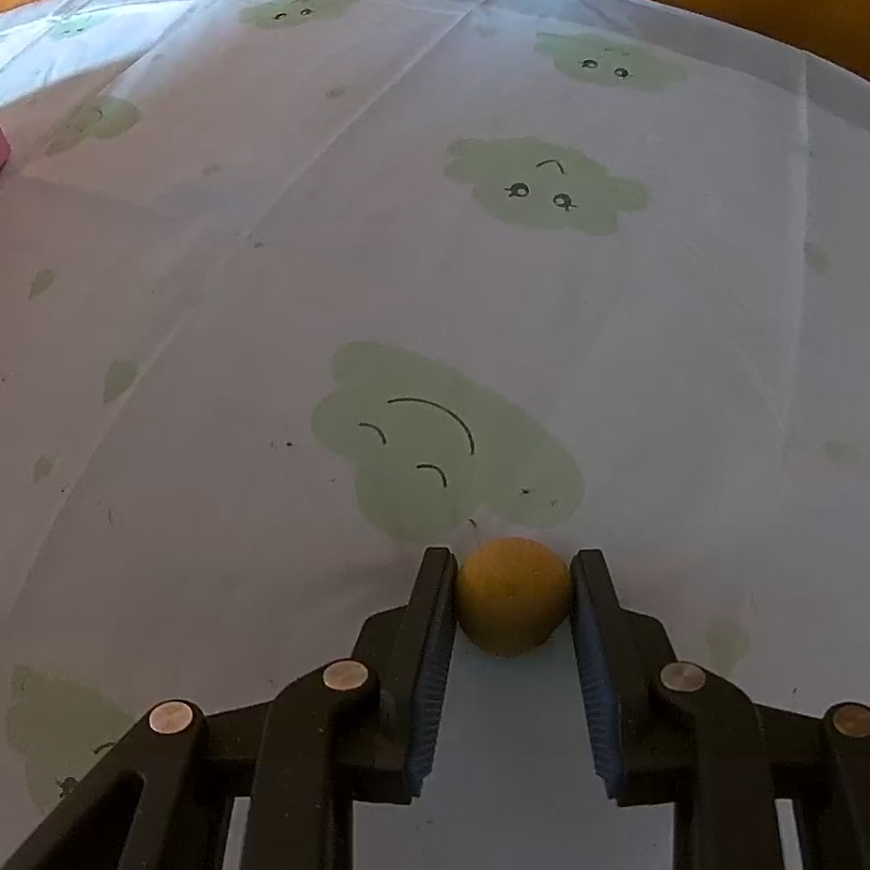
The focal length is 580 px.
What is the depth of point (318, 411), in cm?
13.7
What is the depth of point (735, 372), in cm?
15.1
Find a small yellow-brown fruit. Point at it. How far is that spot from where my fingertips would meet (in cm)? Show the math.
Where the fingertips would meet: at (516, 572), depth ~ 12.9 cm
Small yellow-brown fruit: at (511, 585), depth ~ 10.7 cm
Forward = object depth - fingertip depth = 10.7 - 12.9 = -2.2 cm
Right of the fingertips ~ -0.1 cm
Down from the fingertips ~ -0.3 cm
Straight-line distance = sqrt(forward**2 + right**2 + down**2) = sqrt((-2.2)**2 + (-0.1)**2 + (-0.3)**2) = 2.2 cm
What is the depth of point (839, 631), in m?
0.120
